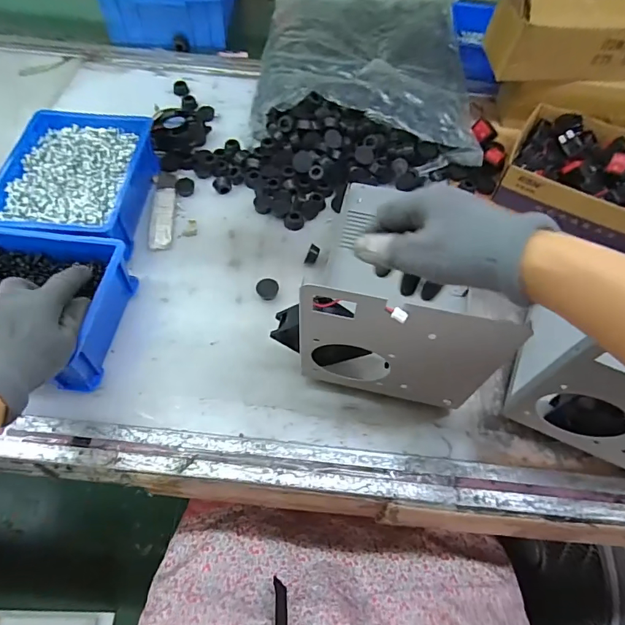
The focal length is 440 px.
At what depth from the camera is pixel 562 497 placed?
1.251 ft

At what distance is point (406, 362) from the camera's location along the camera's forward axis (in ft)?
1.16

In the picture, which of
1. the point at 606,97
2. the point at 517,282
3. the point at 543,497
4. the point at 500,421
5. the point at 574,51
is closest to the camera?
the point at 517,282

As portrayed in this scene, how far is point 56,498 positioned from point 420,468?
1073mm

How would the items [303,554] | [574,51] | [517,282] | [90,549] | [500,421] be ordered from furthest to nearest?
[90,549] → [574,51] → [303,554] → [500,421] → [517,282]

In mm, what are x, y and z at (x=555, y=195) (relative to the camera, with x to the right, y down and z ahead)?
(295, -141, 535)

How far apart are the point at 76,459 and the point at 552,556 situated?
0.72m

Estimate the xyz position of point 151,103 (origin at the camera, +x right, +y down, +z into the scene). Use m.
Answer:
(-0.245, -0.316, 0.677)

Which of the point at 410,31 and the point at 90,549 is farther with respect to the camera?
the point at 90,549

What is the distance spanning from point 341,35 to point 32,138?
451mm

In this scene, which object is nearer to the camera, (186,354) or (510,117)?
(186,354)

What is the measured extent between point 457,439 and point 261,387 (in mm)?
197

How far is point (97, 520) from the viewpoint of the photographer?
105.6cm

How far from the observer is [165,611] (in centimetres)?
42.4

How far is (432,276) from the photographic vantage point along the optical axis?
0.894ft

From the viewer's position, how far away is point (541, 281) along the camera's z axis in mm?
235

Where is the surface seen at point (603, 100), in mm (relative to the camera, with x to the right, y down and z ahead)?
(408, -296, 623)

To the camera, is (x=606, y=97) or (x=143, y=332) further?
(x=606, y=97)

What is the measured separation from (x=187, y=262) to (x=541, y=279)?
390mm

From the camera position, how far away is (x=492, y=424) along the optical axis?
42.5cm

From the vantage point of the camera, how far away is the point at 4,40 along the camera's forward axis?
0.77 meters

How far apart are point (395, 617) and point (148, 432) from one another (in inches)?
11.97

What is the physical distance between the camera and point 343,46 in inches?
25.70
